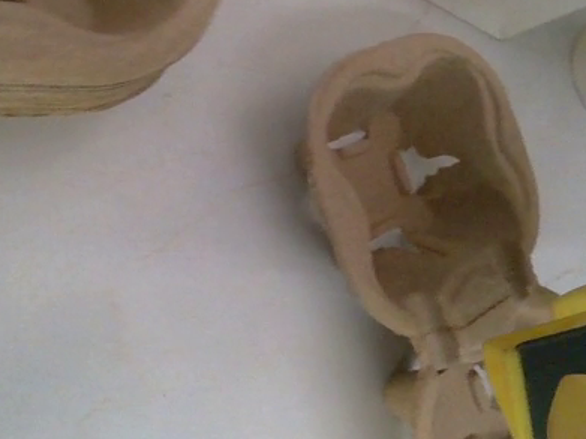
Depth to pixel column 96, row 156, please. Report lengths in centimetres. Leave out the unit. 20.0
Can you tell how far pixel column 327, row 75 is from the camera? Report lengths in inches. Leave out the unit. 8.0
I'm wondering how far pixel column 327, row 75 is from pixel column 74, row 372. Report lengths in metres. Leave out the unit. 0.131
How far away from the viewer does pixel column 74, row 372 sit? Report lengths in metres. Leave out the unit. 0.192
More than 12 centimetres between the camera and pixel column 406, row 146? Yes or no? yes
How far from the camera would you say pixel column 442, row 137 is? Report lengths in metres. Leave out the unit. 0.258
